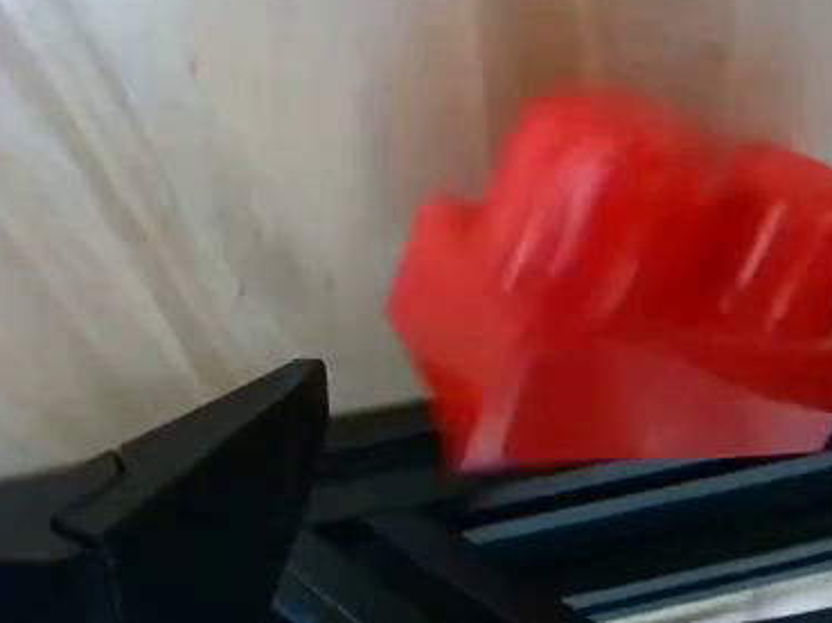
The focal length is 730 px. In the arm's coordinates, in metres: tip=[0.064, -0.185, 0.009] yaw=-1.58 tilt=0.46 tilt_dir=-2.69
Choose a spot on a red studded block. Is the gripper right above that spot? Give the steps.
Red studded block: pixel (636, 281)
Where the gripper would land: (592, 385)
Error right in the image ≈ 0.002 m
Error up in the image ≈ 0.029 m
Image right, in the arm's axes = (cos(yaw), sin(yaw)) = (cos(-1.58), sin(-1.58)) = (-0.009, -1.000)
Image up, in the arm's axes = (-sin(yaw), cos(yaw)) = (1.000, -0.009)
Move = error right · image right + error up · image up = 0.002 · (-0.009, -1.000) + 0.029 · (1.000, -0.009) = (0.029, -0.002) m
Target = tip + move = (0.064, -0.185) + (0.029, -0.002) = (0.093, -0.187) m
Length of the move = √(0.029² + (-0.002)²) = 0.029 m
Lined up (within 0.02 m)? 0.029 ≥ 0.02, so no
